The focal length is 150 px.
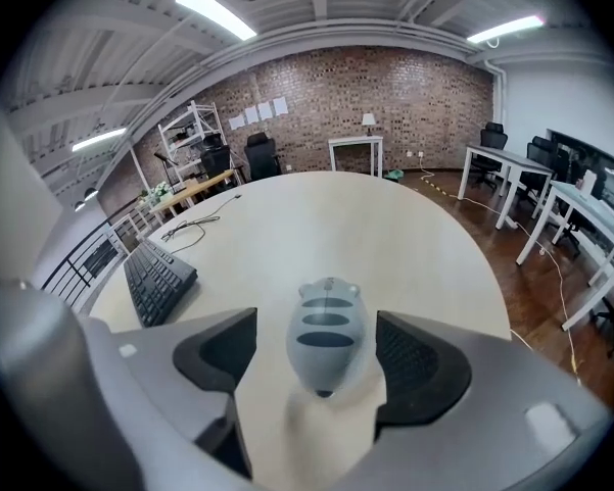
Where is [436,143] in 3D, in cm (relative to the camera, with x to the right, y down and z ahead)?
(244.2, -191.9, 198.1)

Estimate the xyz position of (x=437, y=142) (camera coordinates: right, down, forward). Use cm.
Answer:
(246.0, -193.8, 196.4)

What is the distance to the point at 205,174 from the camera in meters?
1.31

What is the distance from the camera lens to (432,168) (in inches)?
91.13

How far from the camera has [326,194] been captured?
400 millimetres

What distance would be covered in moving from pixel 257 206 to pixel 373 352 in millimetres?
432

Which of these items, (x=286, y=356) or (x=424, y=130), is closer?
(x=286, y=356)

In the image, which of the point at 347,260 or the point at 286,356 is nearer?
the point at 286,356

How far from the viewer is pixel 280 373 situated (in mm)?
119

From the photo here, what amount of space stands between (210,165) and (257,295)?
224.1 cm

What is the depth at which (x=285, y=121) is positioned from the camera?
7.280ft

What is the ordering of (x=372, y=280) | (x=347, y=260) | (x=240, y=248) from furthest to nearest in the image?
(x=240, y=248) > (x=347, y=260) > (x=372, y=280)

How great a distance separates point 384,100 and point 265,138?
2.09 metres

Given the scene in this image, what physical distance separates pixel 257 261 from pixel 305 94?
2994 mm

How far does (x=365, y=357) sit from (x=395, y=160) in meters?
3.26

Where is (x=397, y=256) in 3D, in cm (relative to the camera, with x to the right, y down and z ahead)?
(12.4, 1.7, 19.1)

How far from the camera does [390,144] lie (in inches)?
87.07

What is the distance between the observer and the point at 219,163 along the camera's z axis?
5.966 feet

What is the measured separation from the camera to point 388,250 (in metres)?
0.20

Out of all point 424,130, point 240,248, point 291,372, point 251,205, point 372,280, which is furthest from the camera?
point 424,130

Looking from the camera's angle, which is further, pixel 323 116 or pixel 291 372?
pixel 323 116

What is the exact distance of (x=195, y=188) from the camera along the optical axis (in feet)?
3.83

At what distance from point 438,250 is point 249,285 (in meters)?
0.28
